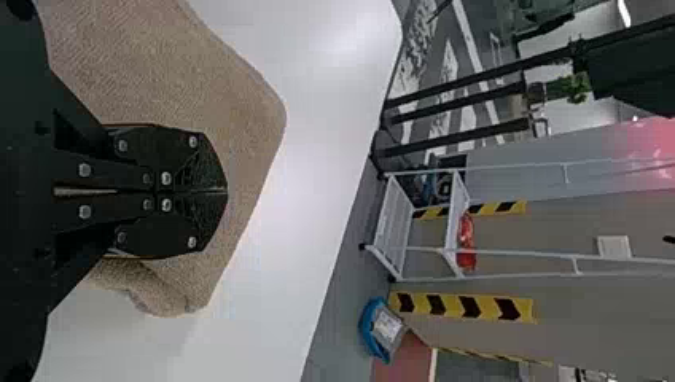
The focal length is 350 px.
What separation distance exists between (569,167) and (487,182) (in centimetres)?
45.3

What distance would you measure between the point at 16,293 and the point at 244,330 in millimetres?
200

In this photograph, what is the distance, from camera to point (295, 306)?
330 mm

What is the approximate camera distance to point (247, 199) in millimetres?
253

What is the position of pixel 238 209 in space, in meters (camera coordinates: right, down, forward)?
(-0.075, 0.014, 0.246)

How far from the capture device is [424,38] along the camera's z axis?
321.1 cm

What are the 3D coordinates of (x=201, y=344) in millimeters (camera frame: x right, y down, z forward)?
(-102, 112, 247)

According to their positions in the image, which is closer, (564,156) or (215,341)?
(215,341)

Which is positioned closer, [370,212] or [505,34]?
[370,212]

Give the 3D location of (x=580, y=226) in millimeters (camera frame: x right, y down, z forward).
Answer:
(1243, 195, 1793)

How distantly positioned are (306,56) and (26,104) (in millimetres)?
326

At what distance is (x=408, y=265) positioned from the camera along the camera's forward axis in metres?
2.16

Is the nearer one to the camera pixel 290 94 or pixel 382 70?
pixel 290 94

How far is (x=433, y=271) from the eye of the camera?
204.0 cm

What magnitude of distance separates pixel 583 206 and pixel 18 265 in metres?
2.25

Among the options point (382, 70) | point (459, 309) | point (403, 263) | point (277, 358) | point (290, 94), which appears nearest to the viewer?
point (277, 358)

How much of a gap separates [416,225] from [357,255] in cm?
61.0

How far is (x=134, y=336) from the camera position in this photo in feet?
0.69

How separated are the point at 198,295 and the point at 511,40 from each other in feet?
30.41

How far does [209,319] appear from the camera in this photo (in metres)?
0.25

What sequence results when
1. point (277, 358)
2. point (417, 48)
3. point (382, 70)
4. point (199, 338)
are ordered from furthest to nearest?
point (417, 48) > point (382, 70) > point (277, 358) > point (199, 338)

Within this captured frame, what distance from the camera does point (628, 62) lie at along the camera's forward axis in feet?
4.72

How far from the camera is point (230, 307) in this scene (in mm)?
271
